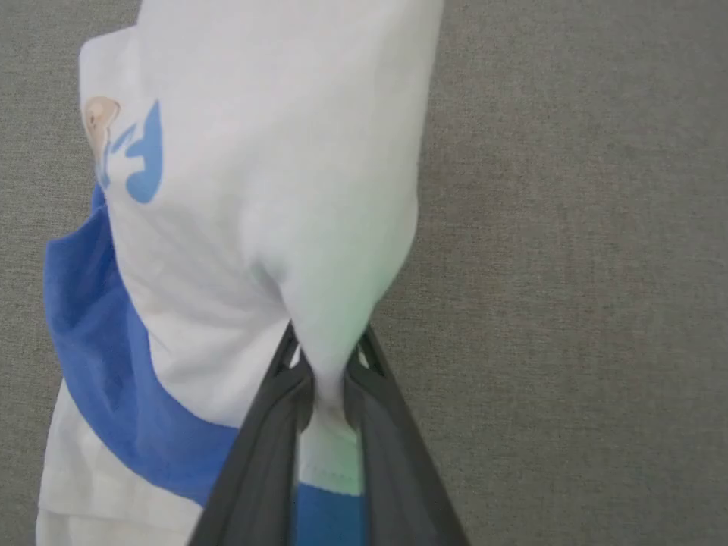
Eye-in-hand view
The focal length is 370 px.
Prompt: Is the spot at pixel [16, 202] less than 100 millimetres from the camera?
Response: No

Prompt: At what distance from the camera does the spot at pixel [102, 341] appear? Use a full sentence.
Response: From the viewpoint of this photo, the spot at pixel [102, 341] is 137 millimetres away.

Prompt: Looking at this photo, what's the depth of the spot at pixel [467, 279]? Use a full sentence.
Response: From the viewpoint of this photo, the spot at pixel [467, 279] is 182 millimetres away.

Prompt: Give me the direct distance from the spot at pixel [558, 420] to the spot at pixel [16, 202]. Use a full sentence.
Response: Measured point to point, the spot at pixel [558, 420] and the spot at pixel [16, 202] are 286 millimetres apart.

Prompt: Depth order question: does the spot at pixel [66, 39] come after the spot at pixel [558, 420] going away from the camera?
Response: Yes

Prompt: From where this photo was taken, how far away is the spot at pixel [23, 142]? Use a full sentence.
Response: The distance between the lens and the spot at pixel [23, 142] is 184 millimetres.

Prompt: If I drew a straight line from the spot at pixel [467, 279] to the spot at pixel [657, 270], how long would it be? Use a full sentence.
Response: The 3D distance between the spot at pixel [467, 279] and the spot at pixel [657, 270] comes to 97 millimetres.

